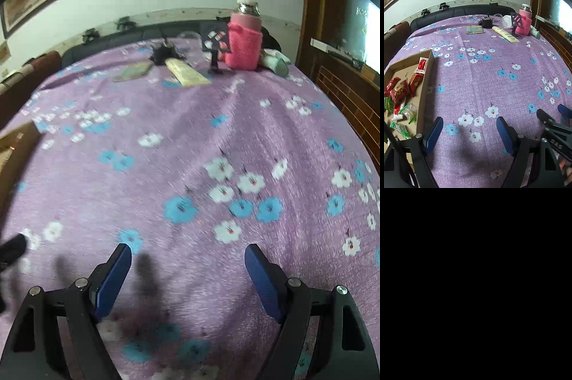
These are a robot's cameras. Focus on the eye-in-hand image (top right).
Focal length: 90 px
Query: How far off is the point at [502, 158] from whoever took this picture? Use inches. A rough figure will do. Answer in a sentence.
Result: From the viewpoint of this photo, the point at [502, 158] is 5 in away.
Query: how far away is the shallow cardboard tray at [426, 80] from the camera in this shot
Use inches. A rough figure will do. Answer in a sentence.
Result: From the viewpoint of this photo, the shallow cardboard tray at [426, 80] is 7 in away.
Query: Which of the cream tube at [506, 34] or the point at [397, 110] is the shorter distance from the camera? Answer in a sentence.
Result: Of the cream tube at [506, 34] and the point at [397, 110], the shallower in depth is the point at [397, 110].
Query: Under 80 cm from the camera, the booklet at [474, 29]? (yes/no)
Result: Yes.
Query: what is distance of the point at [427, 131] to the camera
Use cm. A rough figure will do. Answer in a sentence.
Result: The camera is separated from the point at [427, 131] by 7 cm.
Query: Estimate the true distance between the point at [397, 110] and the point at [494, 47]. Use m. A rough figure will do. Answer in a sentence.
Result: The vector from the point at [397, 110] to the point at [494, 47] has a length of 0.33 m.
